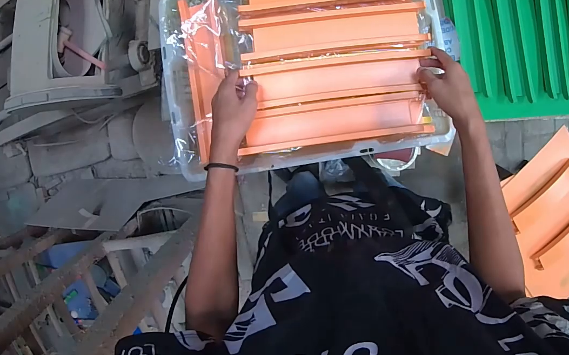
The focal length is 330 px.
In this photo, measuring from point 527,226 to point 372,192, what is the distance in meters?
0.682

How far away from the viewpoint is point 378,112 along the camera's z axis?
50.3cm

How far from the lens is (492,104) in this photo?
0.604 meters

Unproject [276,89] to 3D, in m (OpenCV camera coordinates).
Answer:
(-0.015, -0.140, 0.519)

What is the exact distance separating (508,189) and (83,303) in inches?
66.84

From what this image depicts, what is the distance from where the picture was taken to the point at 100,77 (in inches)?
25.28

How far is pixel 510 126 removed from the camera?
3.834ft

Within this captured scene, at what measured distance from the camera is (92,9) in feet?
2.016

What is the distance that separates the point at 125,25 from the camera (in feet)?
4.078

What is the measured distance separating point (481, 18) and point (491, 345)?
65.4cm

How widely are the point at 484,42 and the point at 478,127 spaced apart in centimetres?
35.9

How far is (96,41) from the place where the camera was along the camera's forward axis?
0.626m

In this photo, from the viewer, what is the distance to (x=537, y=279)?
82.9 centimetres

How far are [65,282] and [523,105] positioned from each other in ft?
3.882

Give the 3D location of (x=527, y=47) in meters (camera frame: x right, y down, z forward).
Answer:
(0.532, -0.297, 0.555)

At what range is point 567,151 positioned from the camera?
0.710m

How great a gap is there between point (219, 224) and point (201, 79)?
0.974 ft

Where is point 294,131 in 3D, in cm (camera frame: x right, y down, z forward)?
(1.5, -7.3, 52.3)
